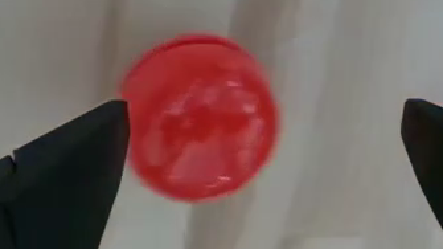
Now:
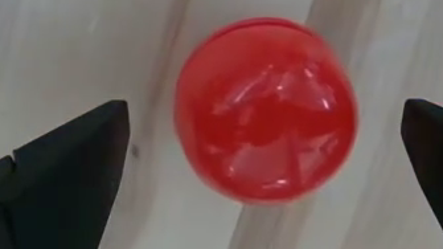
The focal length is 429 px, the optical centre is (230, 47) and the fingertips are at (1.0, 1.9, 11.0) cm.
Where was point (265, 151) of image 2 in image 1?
[201, 156]
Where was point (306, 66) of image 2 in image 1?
[229, 78]
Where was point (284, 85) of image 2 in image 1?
[212, 97]
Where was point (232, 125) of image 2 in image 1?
[171, 135]
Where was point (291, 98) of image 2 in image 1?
[218, 108]
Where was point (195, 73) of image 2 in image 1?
[138, 88]
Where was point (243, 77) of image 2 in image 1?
[179, 92]
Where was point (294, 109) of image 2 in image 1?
[221, 117]
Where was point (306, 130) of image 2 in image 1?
[234, 134]
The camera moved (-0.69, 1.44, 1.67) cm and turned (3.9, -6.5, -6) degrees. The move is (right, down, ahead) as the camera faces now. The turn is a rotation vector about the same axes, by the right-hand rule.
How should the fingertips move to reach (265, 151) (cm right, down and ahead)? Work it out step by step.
In image 1: (201, 156)
Lens distortion: small
Corrected for the turn = (201, 156) rotated by (-3.9, 6.5, 6) degrees = (237, 186)
Shift in y = 186 − 151 = 35 px
Pixels from centre = 186 − 47 = 139 px
Depth = (focal length × move down − pixels from centre × move ahead) / shift = (429 × 1.44 − 139 × 1.67) / 35 = (617.76 − 232.13) / 35 = 385.63 / 35 = 11.0 cm
Right of the camera = (x − centre x) × depth / focal length = (265 − 230) × 11.0 / 429 = 0.9 cm
Down from the camera = (y − centre y) × depth / focal length = (151 − 47) × 11.0 / 429 = 2.7 cm
From the fingertips = (right, down, depth) − fingertips = (0.9, 2.7, 11.0) − (1.0, 1.9, 11.0) = (-0.1, 0.8, 0.0) cm
Between the fingers? yes
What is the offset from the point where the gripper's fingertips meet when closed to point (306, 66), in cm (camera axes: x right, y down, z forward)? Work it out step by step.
In image 1: (229, 78)
Lens distortion: small
Corrected for the turn = (229, 78) rotated by (-3.9, 6.5, 6) degrees = (273, 110)
Shift in y = 110 − 66 = 44 px
Pixels from centre = 110 − 47 = 63 px
Depth = (focal length × move down − pixels from centre × move ahead) / shift = (429 × 1.44 − 63 × 1.67) / 44 = (617.76 − 105.21) / 44 = 512.55 / 44 = 11.6 cm
Right of the camera = (x − centre x) × depth / focal length = (306 − 230) × 11.6 / 429 = 2.1 cm
Down from the camera = (y − centre y) × depth / focal length = (66 − 47) × 11.6 / 429 = 0.5 cm
From the fingertips = (right, down, depth) − fingertips = (2.1, 0.5, 11.6) − (1.0, 1.9, 11.0) = (1.1, -1.4, 0.6) cm
Between the fingers? maybe
